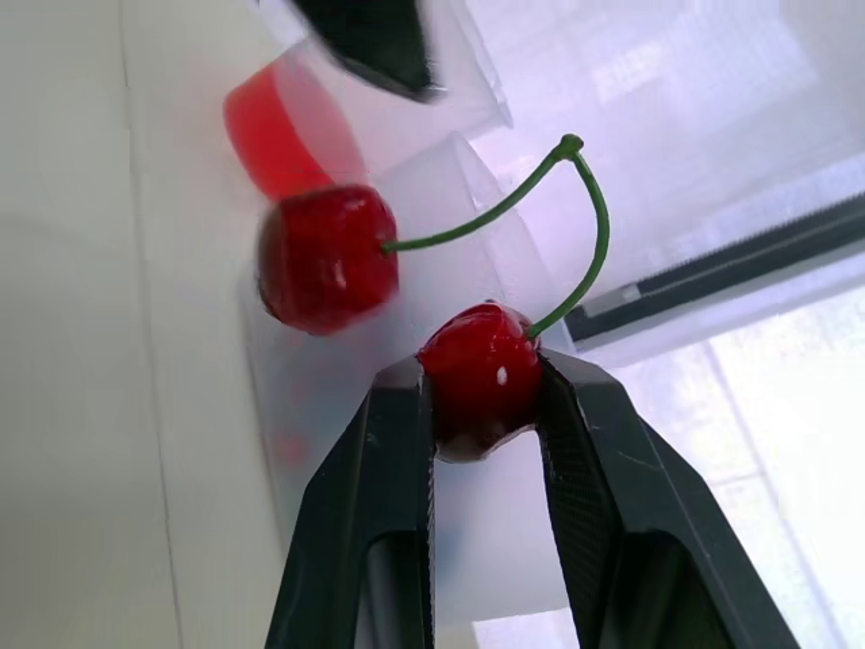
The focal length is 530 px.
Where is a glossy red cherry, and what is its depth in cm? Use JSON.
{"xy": [326, 271], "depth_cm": 9.7}
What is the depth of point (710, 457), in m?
0.741
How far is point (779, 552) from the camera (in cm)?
71.1
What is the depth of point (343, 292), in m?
0.100
